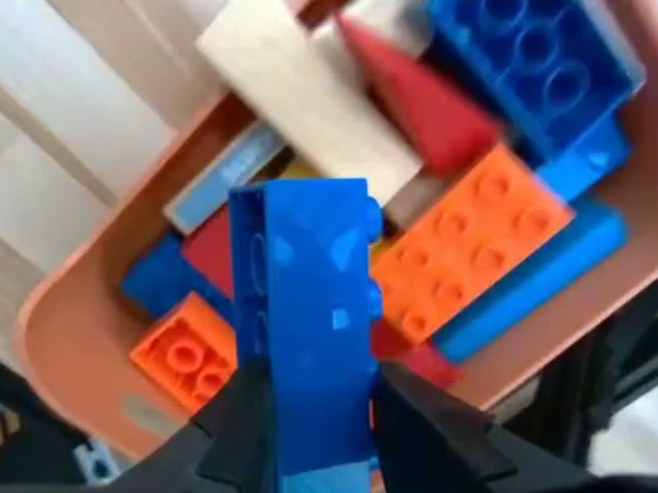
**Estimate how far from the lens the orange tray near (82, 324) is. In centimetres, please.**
19.1 centimetres or so.

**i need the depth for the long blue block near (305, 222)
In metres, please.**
Depth: 0.093 metres.

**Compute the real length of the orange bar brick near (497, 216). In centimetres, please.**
About 6.4 centimetres, I think.

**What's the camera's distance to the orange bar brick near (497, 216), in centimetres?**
16.3 centimetres.

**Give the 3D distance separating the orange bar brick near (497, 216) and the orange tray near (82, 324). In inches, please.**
Around 5.8 inches.

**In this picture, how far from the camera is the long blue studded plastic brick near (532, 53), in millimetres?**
146 millimetres or so.

